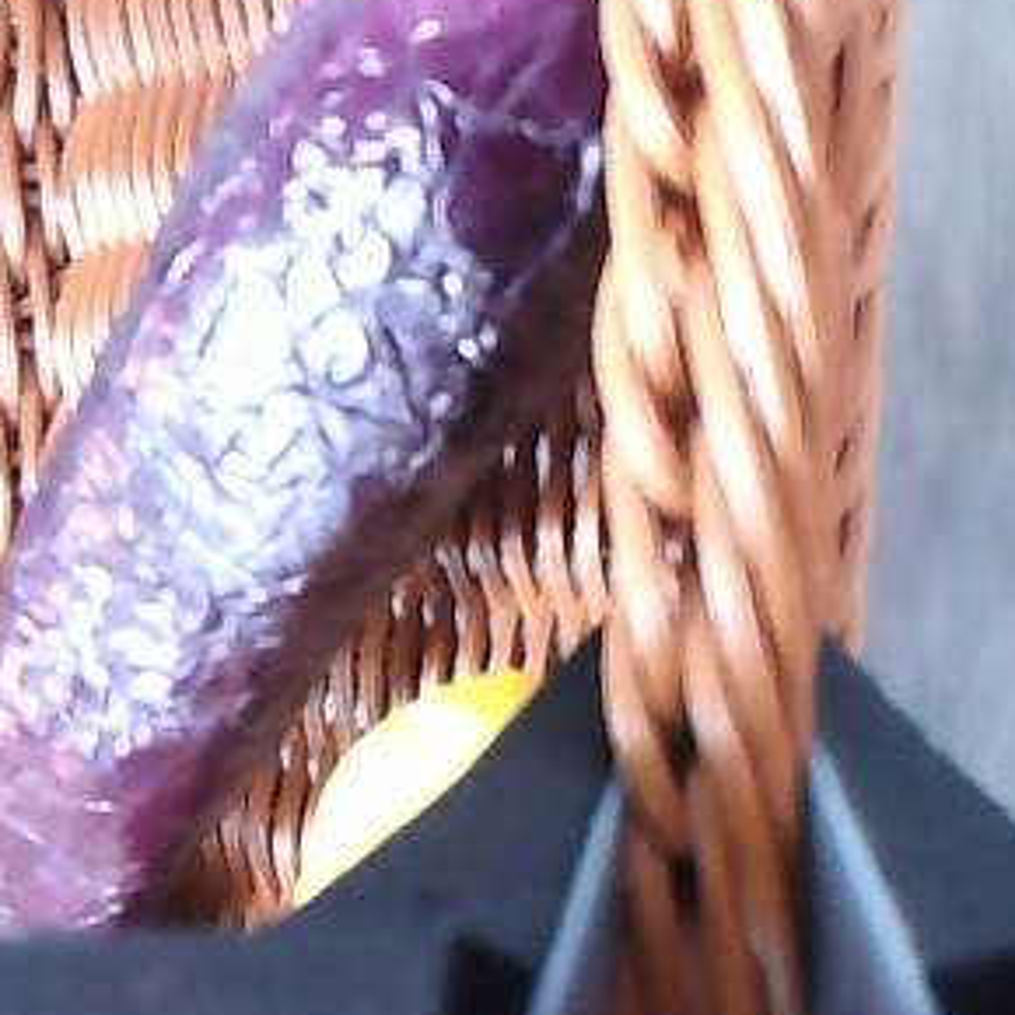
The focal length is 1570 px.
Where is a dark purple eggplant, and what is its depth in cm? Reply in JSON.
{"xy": [285, 449], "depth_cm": 16.2}
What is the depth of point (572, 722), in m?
0.104
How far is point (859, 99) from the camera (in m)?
0.108
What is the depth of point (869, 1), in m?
0.110
